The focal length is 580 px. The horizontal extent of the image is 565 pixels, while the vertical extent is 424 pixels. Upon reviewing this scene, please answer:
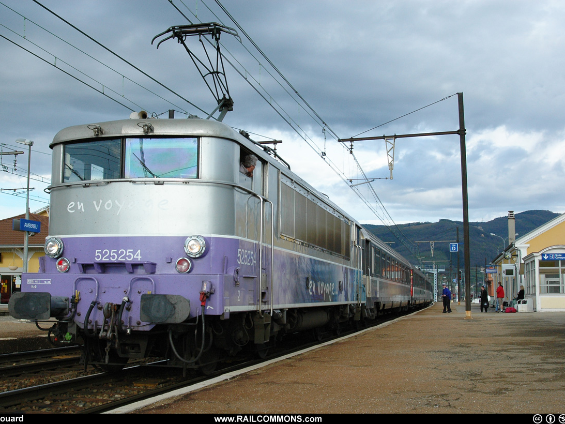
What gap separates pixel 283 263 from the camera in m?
9.46

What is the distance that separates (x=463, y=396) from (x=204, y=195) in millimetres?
3791

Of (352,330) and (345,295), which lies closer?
(345,295)

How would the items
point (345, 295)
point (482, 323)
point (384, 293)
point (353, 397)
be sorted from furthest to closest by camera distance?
1. point (384, 293)
2. point (482, 323)
3. point (345, 295)
4. point (353, 397)

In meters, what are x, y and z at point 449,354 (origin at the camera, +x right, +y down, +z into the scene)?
(2.83, 2.40, 9.92)

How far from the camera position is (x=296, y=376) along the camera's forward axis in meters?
7.45

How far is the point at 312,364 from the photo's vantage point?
8.64 meters

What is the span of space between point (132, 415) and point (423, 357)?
568cm

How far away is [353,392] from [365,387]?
345mm

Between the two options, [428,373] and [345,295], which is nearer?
[428,373]

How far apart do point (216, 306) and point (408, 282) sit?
2671 centimetres

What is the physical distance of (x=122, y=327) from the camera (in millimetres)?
6934

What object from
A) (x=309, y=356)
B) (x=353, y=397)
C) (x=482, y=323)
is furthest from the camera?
(x=482, y=323)

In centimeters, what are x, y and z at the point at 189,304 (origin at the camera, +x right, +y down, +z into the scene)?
(-108, 107, 673)

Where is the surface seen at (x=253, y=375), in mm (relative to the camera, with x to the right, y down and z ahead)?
(-374, 2111, 7537)

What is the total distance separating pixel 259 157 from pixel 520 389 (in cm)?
465

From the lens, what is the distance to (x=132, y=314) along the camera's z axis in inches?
272

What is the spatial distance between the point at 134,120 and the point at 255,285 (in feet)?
9.19

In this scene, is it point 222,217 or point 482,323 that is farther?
point 482,323

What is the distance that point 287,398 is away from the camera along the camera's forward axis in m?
6.02

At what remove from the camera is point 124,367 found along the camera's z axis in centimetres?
923

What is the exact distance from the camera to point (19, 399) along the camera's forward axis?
656 centimetres

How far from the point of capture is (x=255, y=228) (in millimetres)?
8377
